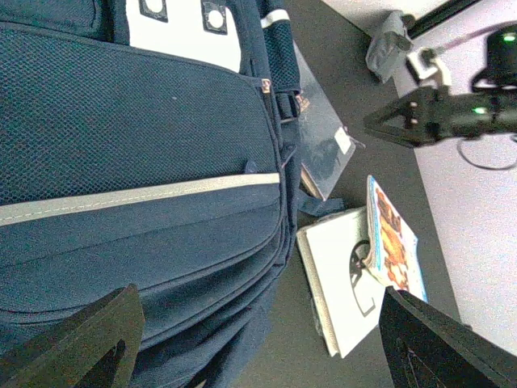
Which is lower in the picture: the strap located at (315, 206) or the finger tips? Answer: the finger tips
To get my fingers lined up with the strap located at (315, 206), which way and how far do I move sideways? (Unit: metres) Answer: right: 0.067
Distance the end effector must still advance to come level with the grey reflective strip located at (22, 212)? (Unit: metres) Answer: 0.053
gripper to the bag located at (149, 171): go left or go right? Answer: left
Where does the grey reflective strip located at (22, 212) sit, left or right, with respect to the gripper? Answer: left
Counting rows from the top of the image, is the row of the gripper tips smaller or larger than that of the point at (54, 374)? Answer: smaller
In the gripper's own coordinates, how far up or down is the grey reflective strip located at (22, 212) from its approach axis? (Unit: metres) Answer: up: 0.003
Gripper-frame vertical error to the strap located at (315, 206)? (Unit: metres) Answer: down: 0.116
